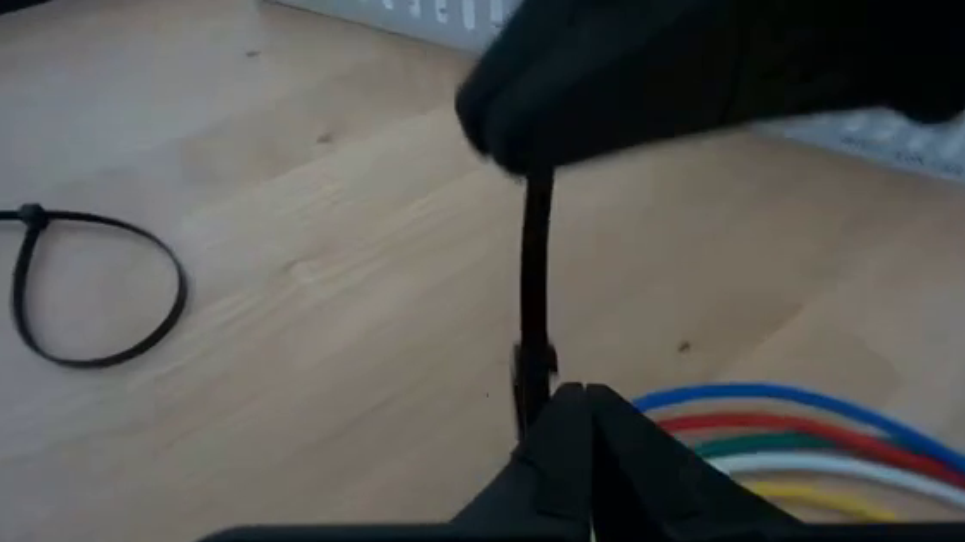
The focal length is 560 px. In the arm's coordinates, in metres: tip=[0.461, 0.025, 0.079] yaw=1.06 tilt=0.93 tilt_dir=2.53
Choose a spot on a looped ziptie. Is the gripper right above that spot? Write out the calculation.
Looped ziptie: pixel (92, 286)
Where the gripper would land: (543, 503)
Error right in the image ≈ -0.160 m
Error up in the image ≈ 0.069 m
Image right, in the arm's axes = (cos(yaw), sin(yaw)) = (cos(1.06), sin(1.06)) = (0.489, 0.872)
Image up, in the arm's axes = (-sin(yaw), cos(yaw)) = (-0.872, 0.489)
Move = error right · image right + error up · image up = -0.160 · (0.489, 0.872) + 0.069 · (-0.872, 0.489) = (-0.138, -0.106) m
New position = tip + move = (0.461, 0.025) + (-0.138, -0.106) = (0.323, -0.081) m
Length of the move = √((-0.138)² + (-0.106)²) = 0.174 m
Lined up (within 0.02 m)? 0.174 ≥ 0.02, so no
